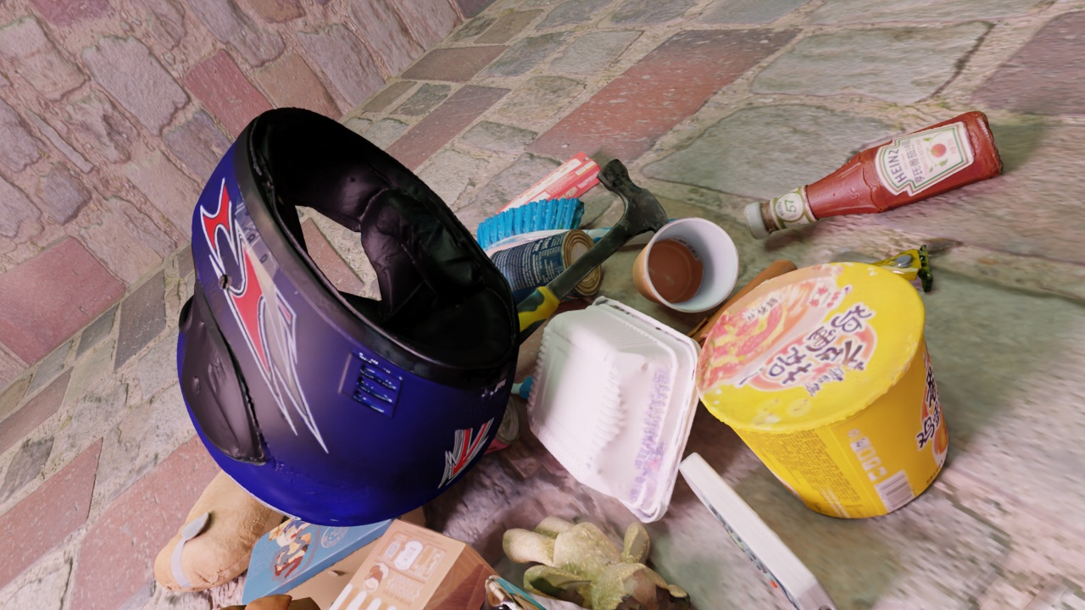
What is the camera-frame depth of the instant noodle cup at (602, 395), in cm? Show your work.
Edge pixels: (636, 309), (586, 485)
Physical span across the line of sight ≈ 14.0 cm
Apparent span = sqrt((636 - 586)^2 + (485 - 309)^2) = 183 px
Focal length ≈ 780 px
Depth = focal length * physical span / apparent span = 780 * 14.0 / 183 = 59.7 cm
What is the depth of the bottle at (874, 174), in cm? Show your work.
Edge pixels: (746, 222), (995, 140)
Physical span across the line of sight ≈ 22.7 cm
Apparent span = sqrt((995 - 746)^2 + (222 - 140)^2) = 262 px
Depth = focal length * physical span / apparent span = 780 * 22.7 / 262 = 67.6 cm
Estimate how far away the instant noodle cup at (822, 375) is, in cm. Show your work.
Edge pixels: (825, 263), (825, 515)
Physical span across the line of sight ≈ 15.9 cm
Apparent span = 515 - 263 = 252 px
Depth = focal length * physical span / apparent span = 780 * 15.9 / 252 = 49.2 cm
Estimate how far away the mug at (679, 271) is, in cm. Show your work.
Edge pixels: (633, 265), (739, 265)
Physical span across the line of sight ≈ 9.5 cm
Apparent span = 739 - 633 = 106 px
Depth = focal length * physical span / apparent span = 780 * 9.5 / 106 = 69.9 cm
